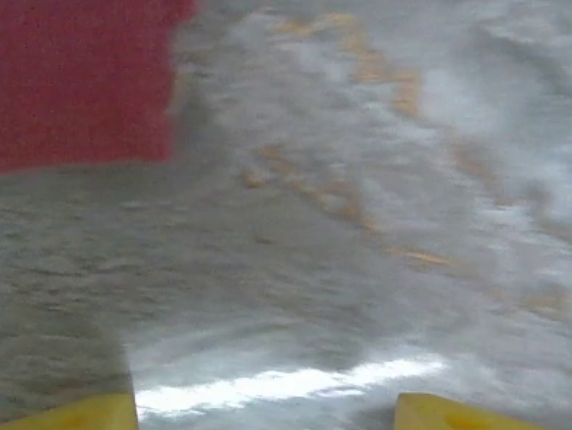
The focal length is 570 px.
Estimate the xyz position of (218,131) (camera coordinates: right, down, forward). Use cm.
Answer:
(-1.0, -1.2, 8.1)

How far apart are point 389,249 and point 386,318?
0.01 metres

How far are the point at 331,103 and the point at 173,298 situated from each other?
38 mm

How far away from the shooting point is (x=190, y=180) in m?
0.08

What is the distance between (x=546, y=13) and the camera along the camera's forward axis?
3.48 inches

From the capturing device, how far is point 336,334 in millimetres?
98

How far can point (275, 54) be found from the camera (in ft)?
0.26

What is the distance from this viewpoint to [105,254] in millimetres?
83

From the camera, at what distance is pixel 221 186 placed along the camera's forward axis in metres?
0.08

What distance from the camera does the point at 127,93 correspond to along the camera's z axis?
0.07 meters

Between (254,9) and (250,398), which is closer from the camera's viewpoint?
(254,9)

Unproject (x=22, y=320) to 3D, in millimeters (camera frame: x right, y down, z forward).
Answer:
(-39, 16, 83)

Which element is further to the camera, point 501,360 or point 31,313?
point 501,360

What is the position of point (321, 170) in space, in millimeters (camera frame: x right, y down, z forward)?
(5, -7, 87)

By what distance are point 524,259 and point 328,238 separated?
38mm

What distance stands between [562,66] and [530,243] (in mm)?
31

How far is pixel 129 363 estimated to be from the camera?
0.294ft

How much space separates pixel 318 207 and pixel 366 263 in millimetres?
14

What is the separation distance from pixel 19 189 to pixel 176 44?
29 millimetres

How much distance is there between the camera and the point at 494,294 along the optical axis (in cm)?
10.4
